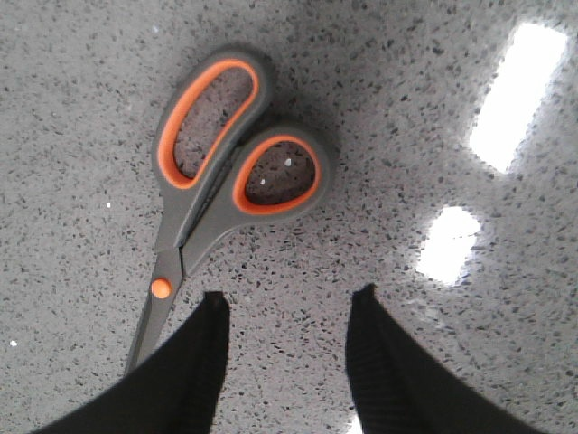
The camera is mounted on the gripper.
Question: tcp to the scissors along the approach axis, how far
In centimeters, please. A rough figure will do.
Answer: about 9 centimeters

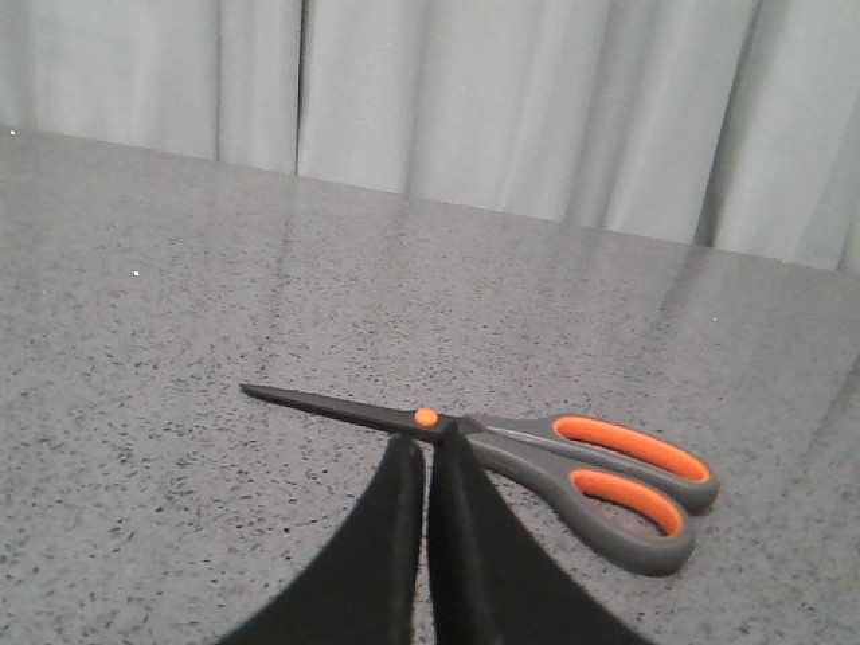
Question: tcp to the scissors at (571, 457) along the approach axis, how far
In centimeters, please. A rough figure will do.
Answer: about 14 centimeters

